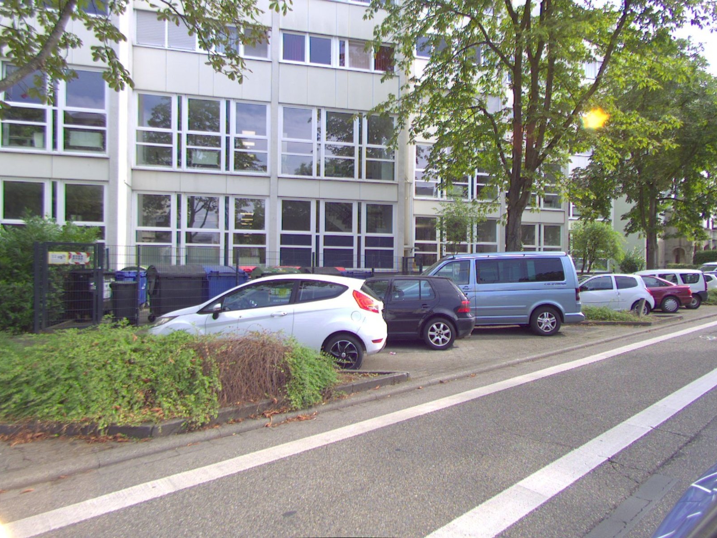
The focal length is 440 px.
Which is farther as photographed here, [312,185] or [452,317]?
[312,185]

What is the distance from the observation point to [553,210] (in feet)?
90.4

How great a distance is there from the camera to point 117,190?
14.9m

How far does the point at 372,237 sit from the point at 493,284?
8.88 metres

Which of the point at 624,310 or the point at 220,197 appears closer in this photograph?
the point at 624,310

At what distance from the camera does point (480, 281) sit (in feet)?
35.2

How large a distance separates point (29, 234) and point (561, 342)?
11.8 meters

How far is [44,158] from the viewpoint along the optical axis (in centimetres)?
1441

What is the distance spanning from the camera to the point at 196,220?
22.0 meters

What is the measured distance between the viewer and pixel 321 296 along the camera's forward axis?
26.2 feet

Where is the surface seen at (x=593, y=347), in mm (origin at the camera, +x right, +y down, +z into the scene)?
(4695, 1497, 8997)

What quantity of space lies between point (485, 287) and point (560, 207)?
1990 cm

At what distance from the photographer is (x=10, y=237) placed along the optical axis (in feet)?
32.3

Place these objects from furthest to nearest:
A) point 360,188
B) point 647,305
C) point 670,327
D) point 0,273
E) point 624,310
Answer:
point 360,188
point 647,305
point 624,310
point 670,327
point 0,273

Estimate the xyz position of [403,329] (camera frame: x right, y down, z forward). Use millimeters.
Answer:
(873, 1132, 8737)

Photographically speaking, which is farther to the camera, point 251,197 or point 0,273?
point 251,197

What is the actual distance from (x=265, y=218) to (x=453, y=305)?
11.1 metres

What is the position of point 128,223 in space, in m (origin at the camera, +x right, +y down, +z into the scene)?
(-8.53, -1.63, 16.30)

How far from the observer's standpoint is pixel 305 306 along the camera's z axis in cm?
664

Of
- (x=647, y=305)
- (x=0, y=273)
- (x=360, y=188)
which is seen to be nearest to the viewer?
(x=0, y=273)

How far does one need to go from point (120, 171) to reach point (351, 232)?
8912 millimetres

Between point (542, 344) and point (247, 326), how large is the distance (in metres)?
5.78

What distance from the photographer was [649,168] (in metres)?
19.1
